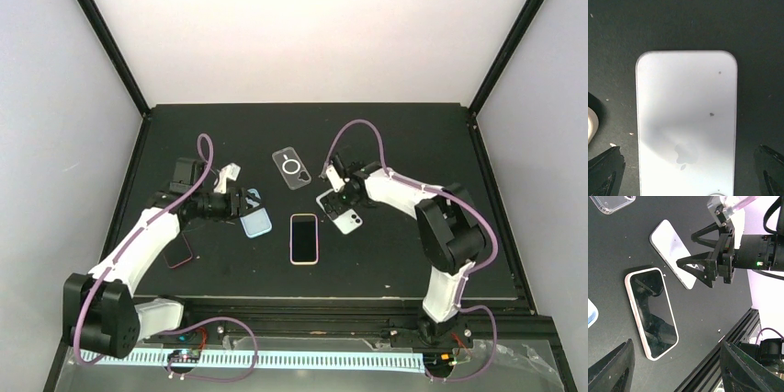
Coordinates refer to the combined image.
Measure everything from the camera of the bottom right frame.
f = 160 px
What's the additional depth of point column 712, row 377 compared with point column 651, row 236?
13.3 cm
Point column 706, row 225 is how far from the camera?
45.8 cm
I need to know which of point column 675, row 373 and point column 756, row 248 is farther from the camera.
Point column 675, row 373
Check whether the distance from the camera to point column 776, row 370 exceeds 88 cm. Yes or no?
No
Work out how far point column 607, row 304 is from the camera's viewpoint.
21.9 cm
